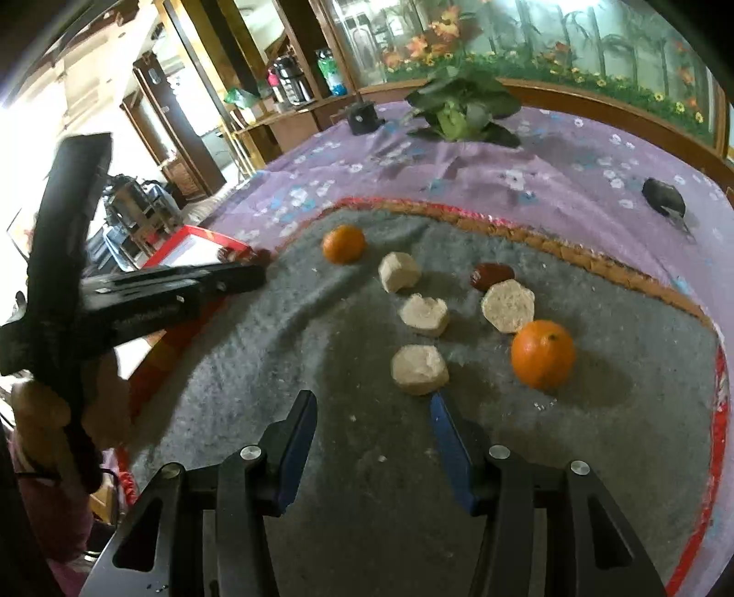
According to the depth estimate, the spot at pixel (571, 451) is 0.10 m from the camera.
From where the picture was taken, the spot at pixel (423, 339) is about 0.16 m away.
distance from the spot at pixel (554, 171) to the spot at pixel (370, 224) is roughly 0.20 m
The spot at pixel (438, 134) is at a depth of 0.34 m.
